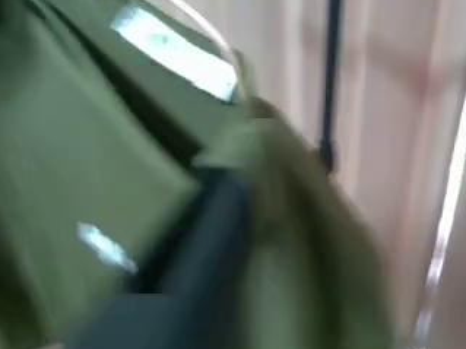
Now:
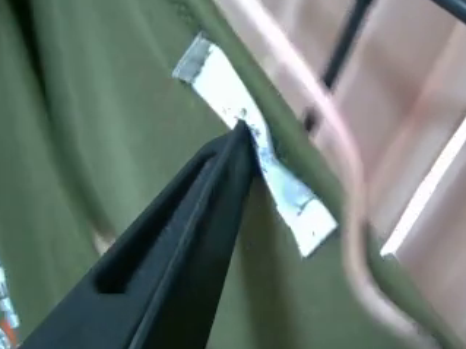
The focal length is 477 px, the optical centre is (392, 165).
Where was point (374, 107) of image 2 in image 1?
[389, 94]
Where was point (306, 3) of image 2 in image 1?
[303, 28]
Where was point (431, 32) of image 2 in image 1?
[414, 6]
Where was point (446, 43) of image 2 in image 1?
[430, 11]
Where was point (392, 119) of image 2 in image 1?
[408, 98]
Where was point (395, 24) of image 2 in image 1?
[380, 12]
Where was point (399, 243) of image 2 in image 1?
[455, 212]
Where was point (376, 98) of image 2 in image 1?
[387, 85]
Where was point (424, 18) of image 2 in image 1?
out of view
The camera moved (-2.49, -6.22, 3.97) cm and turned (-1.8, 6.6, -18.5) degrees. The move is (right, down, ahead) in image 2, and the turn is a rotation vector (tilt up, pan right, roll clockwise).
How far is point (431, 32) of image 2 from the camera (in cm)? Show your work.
In image 1: (414, 6)
Lens distortion: small
Corrected for the turn = (414, 6) rotated by (1.8, -6.6, 18.5) degrees = (412, -3)
Shift in y = -3 - 32 = -35 px
Pixels from centre = -3 - 165 = -168 px
Depth = (focal length * move down - pixels from centre * move ahead) / shift = (477 * (-6.22) - (-168) * 3.97) / (-35) = (-2966.94 - (-666.96)) / (-35) = -2299.98 / (-35) = 65.7 cm
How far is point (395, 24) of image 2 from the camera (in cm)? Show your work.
In image 1: (380, 12)
Lens distortion: small
Corrected for the turn = (380, 12) rotated by (1.8, -6.6, 18.5) degrees = (378, -10)
Shift in y = -10 - 24 = -34 px
Pixels from centre = -10 - 165 = -175 px
Depth = (focal length * move down - pixels from centre * move ahead) / shift = (477 * (-6.22) - (-175) * 3.97) / (-34) = (-2966.94 - (-694.75)) / (-34) = -2272.19 / (-34) = 66.8 cm
